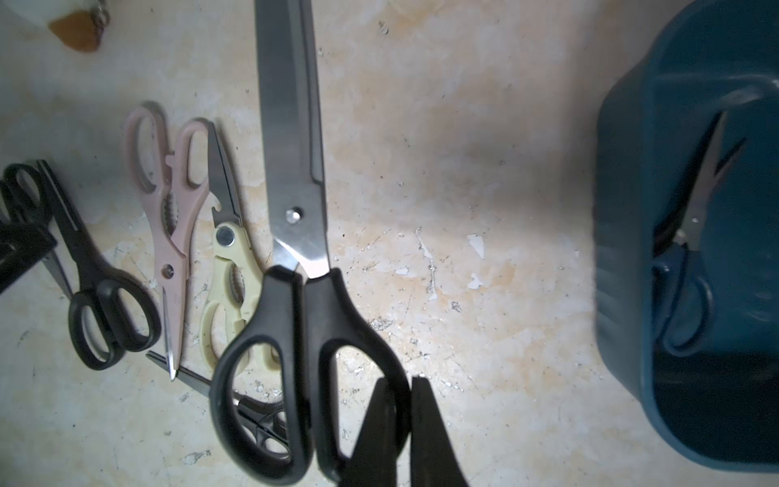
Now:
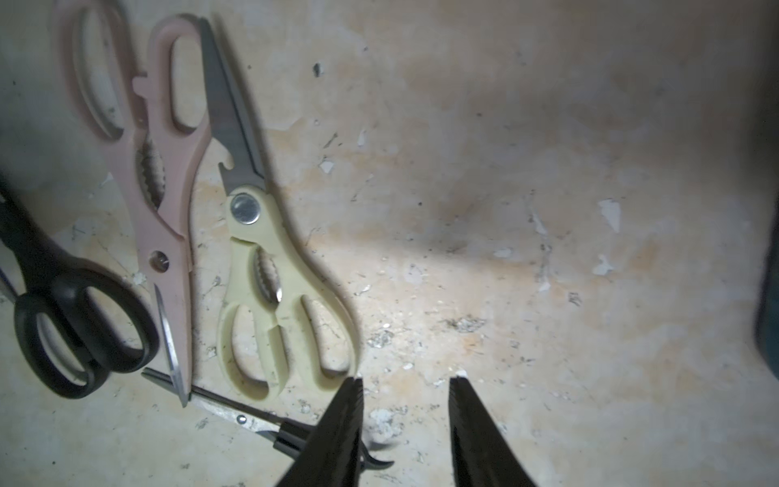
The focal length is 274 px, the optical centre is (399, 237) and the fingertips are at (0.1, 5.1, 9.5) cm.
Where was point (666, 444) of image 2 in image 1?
[542, 433]
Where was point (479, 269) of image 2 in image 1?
[385, 282]
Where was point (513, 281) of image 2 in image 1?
[410, 292]
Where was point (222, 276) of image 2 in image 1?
[208, 283]
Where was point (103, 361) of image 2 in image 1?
[122, 343]
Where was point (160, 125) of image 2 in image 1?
[178, 183]
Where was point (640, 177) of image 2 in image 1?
[495, 218]
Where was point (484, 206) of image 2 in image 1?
[387, 238]
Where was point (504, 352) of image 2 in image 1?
[406, 347]
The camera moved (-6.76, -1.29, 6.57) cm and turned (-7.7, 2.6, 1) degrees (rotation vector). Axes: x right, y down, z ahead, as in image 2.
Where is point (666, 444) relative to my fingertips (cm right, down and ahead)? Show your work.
Same point in image 1: (542, 433)
Lens distortion: small
Corrected for the turn = (542, 433) rotated by (7.7, -2.6, -1) degrees = (519, 376)
Shift in x = 519 - 666 = -147 px
Pixels from centre = 519 - 399 = 120 px
Depth = (focal length * move right - pixels from centre * move ahead) / shift = (274 * (-6.76) - 120 * 6.57) / (-147) = (-1852.24 - 788.4) / (-147) = -2640.64 / (-147) = 18.0 cm
Right of the camera ≈ 17.6 cm
Down from the camera ≈ 12.8 cm
Offset = (right, down, depth) - fingertips = (17.6, 12.8, 18.0) - (0.1, 5.1, 9.5) = (17.5, 7.7, 8.5) cm
Between the fingers? no
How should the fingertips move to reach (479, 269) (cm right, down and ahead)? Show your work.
Same point in image 1: (385, 282)
Lens distortion: small
Corrected for the turn = (385, 282) rotated by (7.7, -2.6, -1) degrees = (373, 245)
Shift in x = 373 - 479 = -106 px
Pixels from centre = 373 - 399 = -26 px
Depth = (focal length * move right - pixels from centre * move ahead) / shift = (274 * (-6.76) - (-26) * 6.57) / (-106) = (-1852.24 - (-170.82)) / (-106) = -1681.42 / (-106) = 15.9 cm
Right of the camera = (x - centre x) * depth / focal length = (479 - 399) * 15.9 / 274 = 4.6 cm
Down from the camera = (y - centre y) * depth / focal length = (269 - 237) * 15.9 / 274 = 1.9 cm
Offset = (right, down, depth) - fingertips = (4.6, 1.9, 15.9) - (0.1, 5.1, 9.5) = (4.5, -3.2, 6.4) cm
Between the fingers? no
